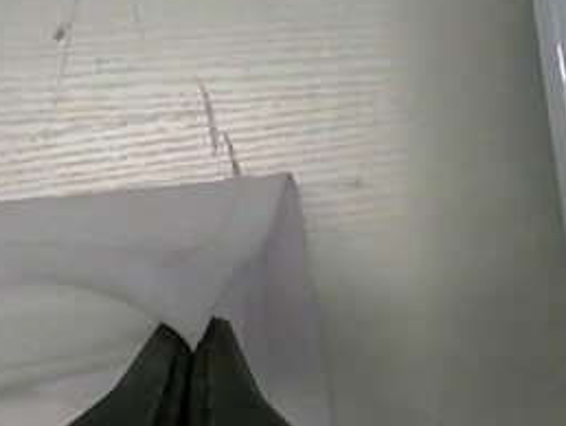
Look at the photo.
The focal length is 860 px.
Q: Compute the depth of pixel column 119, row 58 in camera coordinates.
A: Close to 25.7 centimetres.
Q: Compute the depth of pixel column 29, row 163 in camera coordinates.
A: Close to 25.5 centimetres.
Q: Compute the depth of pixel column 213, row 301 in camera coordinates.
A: Close to 24.3 centimetres.
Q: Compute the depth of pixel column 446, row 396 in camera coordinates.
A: Close to 25.6 centimetres.
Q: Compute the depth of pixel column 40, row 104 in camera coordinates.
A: Close to 25.6 centimetres.
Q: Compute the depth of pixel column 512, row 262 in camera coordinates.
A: Close to 25.8 centimetres.
